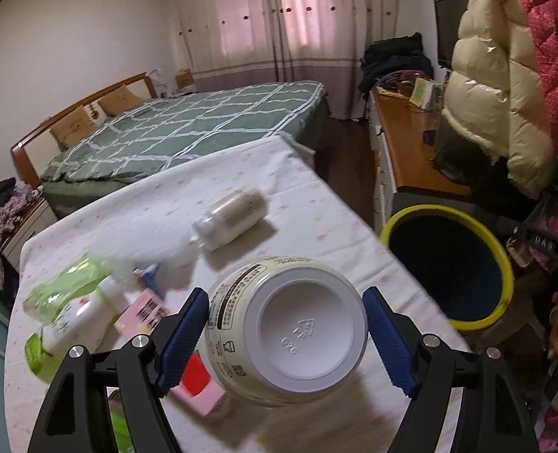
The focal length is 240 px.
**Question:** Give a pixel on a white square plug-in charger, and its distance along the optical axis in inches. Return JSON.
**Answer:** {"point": null, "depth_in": null}

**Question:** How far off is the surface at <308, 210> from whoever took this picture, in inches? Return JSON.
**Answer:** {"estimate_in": 12.4}

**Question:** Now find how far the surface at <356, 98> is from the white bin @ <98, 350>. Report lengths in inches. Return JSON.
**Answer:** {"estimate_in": null}

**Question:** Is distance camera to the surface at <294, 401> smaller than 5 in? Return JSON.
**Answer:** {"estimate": true}

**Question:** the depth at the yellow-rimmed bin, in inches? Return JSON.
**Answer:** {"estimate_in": 15.2}

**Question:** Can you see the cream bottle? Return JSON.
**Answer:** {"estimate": true}

